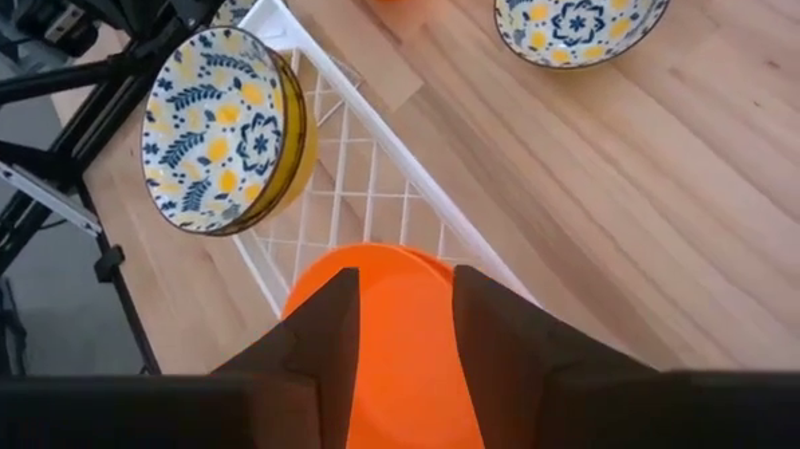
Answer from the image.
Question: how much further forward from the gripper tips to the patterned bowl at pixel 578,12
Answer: The patterned bowl at pixel 578,12 is 12.0 inches ahead.

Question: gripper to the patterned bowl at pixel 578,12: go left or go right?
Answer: I'd say right.

